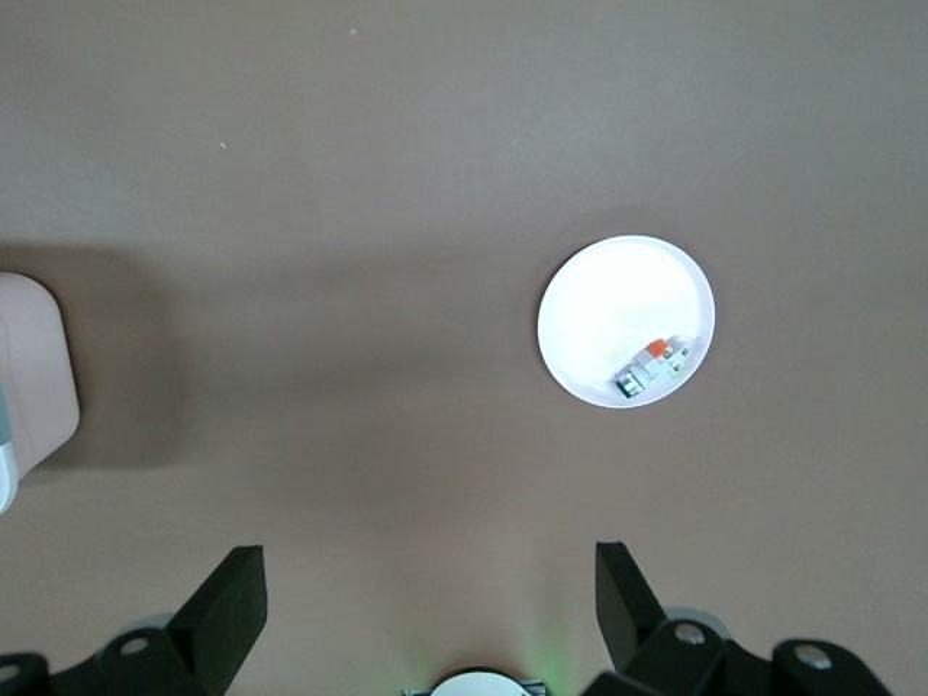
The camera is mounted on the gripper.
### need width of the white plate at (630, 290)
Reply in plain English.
18.5 cm or so.

